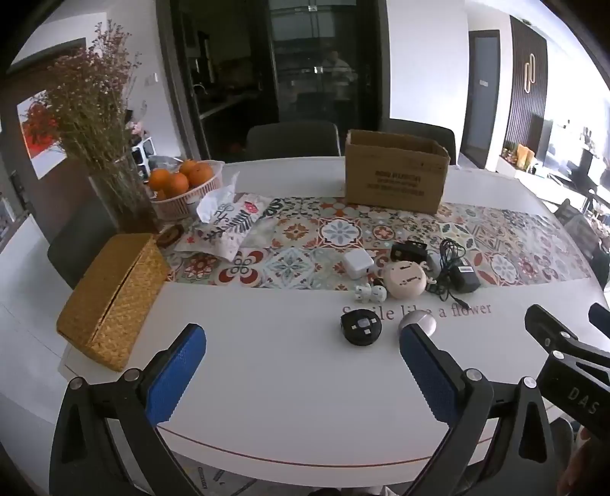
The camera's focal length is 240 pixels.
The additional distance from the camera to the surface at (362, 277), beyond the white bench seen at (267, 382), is 4.2 inches.
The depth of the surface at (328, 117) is 58.0 inches.
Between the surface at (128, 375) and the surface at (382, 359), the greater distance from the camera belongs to the surface at (382, 359).
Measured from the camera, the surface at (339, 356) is 11.8 inches away.
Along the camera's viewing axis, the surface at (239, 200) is 19.3 inches out.
